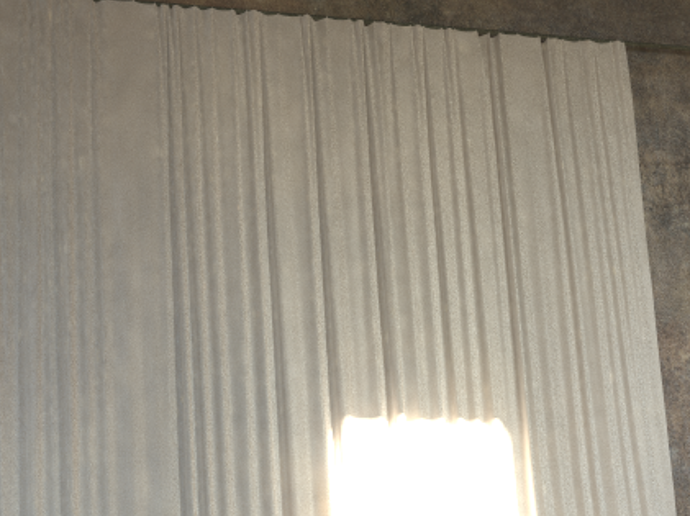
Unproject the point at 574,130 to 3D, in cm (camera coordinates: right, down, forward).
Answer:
(238, -129, 1617)

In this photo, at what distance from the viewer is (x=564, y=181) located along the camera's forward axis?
52.0ft

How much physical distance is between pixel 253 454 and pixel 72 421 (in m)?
1.77

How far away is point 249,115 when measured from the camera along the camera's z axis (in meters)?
14.9

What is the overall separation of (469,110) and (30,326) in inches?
209

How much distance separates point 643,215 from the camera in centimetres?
1614

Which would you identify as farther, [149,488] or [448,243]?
[448,243]

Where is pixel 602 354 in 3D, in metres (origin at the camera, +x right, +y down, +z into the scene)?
(2.62, 1.02, 15.32)

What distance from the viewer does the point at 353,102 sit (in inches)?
606

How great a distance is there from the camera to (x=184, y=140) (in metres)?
14.6

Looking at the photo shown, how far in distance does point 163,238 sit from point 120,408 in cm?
178

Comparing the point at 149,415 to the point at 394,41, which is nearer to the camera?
the point at 149,415

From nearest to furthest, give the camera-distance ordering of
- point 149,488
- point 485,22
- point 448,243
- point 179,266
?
point 149,488
point 179,266
point 448,243
point 485,22

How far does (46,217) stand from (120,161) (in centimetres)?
95

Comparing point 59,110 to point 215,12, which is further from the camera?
point 215,12

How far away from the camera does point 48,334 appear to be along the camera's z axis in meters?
13.4

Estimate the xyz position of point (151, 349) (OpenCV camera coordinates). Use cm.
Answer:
(-182, 84, 1365)

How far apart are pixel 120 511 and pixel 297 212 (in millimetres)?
3602

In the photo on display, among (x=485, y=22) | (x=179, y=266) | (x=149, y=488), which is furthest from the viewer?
(x=485, y=22)

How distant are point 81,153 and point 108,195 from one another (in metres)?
0.50

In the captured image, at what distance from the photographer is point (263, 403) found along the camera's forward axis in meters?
13.8

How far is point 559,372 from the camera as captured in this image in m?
15.1

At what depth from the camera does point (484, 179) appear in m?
15.6
